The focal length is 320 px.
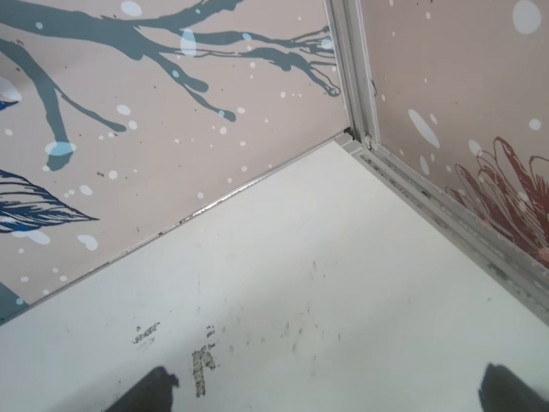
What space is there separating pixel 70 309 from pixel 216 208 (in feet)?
0.701

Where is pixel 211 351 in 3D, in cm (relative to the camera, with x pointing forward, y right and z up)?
(34.2, -6.0, -13.9)

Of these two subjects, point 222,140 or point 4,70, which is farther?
point 222,140

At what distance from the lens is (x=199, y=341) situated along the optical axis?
0.356m

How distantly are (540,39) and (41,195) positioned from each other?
569 mm

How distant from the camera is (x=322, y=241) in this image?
38.7 centimetres

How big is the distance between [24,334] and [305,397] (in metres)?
0.380

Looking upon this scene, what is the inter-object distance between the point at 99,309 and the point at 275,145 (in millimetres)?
319

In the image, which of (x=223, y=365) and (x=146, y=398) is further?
(x=223, y=365)

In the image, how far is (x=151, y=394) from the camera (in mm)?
92

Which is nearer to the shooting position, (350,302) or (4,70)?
(350,302)

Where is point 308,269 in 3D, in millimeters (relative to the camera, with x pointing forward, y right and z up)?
(365, 42, -68)

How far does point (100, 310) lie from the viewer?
17.43 inches

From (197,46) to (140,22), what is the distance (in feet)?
0.209

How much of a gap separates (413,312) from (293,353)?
0.121m

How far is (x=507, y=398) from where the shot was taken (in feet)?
0.234

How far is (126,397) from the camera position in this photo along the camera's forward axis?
0.287 feet

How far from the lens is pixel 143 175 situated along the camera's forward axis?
0.496 meters

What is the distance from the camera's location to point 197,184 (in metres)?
0.526

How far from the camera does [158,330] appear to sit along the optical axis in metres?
0.387

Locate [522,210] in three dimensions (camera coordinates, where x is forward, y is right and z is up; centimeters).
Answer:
(29.8, 26.5, -0.5)

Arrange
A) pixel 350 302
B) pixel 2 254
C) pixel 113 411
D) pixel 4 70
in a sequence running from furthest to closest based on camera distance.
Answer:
pixel 2 254 > pixel 4 70 > pixel 350 302 > pixel 113 411

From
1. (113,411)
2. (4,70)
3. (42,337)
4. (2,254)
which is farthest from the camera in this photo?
(2,254)
